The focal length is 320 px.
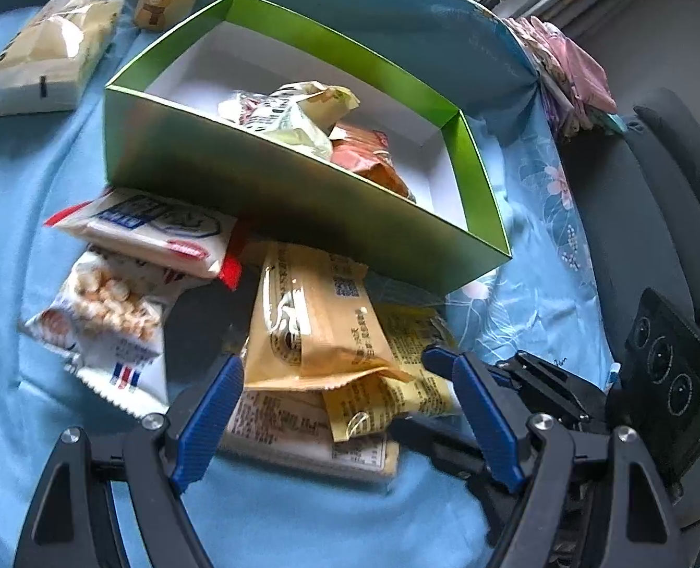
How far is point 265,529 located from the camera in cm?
11.8

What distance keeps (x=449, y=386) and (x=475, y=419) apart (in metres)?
0.105

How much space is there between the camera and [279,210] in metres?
0.173

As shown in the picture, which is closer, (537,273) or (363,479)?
(363,479)

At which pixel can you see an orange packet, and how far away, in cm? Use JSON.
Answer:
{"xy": [368, 161], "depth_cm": 18.0}

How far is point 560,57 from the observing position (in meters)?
0.489

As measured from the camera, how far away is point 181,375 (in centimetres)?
13.3

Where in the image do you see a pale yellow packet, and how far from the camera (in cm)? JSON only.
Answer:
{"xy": [294, 115], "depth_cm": 16.8}

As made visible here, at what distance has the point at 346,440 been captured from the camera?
137mm

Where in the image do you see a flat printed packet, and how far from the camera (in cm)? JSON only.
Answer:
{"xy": [299, 426], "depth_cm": 13.9}

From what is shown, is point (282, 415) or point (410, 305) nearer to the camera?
point (282, 415)

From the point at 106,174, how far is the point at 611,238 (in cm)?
93.2

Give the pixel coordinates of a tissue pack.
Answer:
(51, 64)

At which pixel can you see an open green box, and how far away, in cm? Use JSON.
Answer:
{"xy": [299, 201], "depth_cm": 16.6}

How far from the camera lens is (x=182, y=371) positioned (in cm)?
13.4

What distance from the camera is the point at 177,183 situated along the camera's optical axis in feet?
0.494

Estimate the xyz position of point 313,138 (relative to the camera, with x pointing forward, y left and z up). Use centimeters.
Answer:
(16.4, 2.1, 8.1)

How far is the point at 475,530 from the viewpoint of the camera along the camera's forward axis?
0.168 meters

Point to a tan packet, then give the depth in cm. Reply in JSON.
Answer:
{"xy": [320, 321], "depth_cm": 14.1}

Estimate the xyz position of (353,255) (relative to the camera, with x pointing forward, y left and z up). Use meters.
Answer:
(0.212, -0.003, 0.019)

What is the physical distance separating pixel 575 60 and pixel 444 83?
1.339ft

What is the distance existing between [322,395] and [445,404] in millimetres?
78

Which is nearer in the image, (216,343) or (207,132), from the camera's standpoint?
(207,132)
